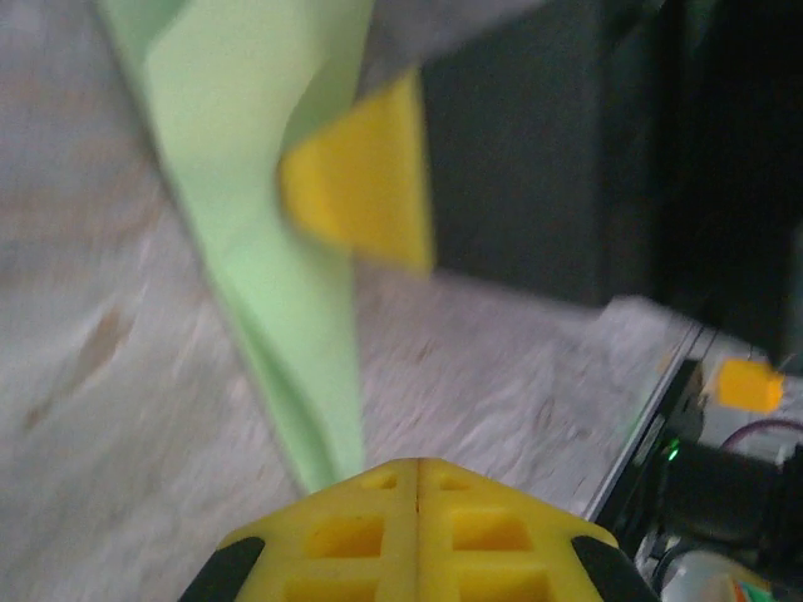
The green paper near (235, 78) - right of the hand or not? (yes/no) no
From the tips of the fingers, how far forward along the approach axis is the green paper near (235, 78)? 1.6 in from the fingertips.
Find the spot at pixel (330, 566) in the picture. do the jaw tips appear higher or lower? In the picture, the jaw tips appear higher than the spot at pixel (330, 566).
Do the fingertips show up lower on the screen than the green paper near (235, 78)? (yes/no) Yes.
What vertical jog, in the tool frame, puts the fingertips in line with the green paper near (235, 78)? Shift 2.7 in up.
